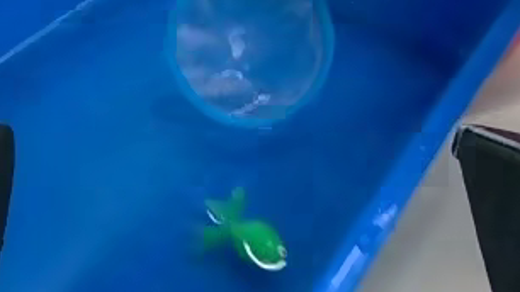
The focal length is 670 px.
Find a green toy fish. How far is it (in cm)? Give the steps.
Location: (255, 236)
Endpoints: (210, 201), (264, 268)
Size in pixels = sqrt((264 - 210)^2 + (268 - 201)^2) = 86 px
Actual size: about 3.5 cm
Depth = focal length * actual size / size in pixels = 670 * 3.5 / 86 = 27.3 cm
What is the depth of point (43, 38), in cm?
31.6
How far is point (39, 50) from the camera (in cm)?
31.1
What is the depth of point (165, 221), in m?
0.260
